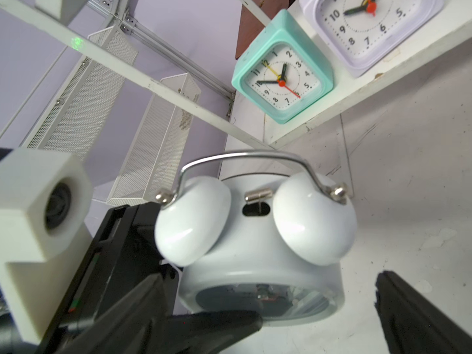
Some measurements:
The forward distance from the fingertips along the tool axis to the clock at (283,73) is 0.117 metres.
